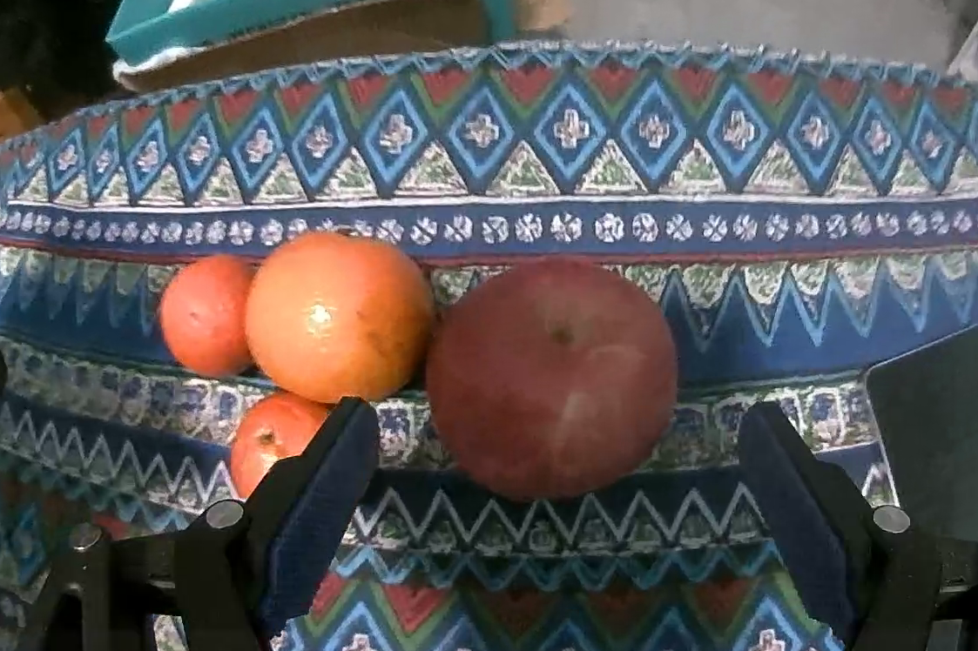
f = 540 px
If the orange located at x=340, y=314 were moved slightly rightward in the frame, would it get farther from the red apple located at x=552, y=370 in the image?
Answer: no
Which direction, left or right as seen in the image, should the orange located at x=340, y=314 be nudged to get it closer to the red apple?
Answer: right
